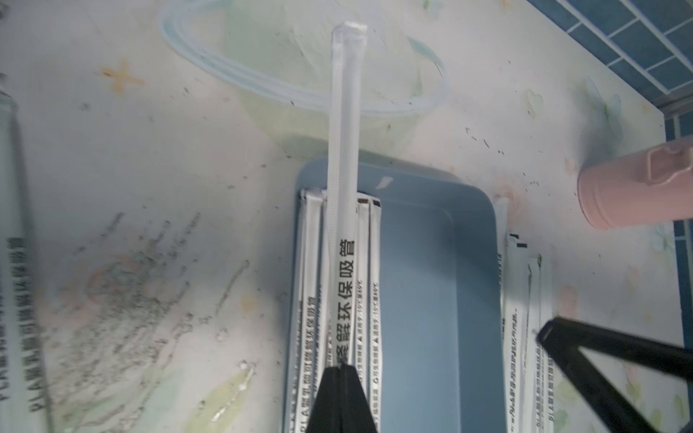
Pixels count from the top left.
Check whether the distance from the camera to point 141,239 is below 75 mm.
nope
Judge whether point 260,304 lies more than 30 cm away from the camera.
nope
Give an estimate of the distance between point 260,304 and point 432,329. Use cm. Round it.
16 cm
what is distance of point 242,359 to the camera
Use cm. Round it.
17 cm
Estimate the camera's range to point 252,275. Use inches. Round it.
7 in
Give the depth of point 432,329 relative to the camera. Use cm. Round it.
23 cm
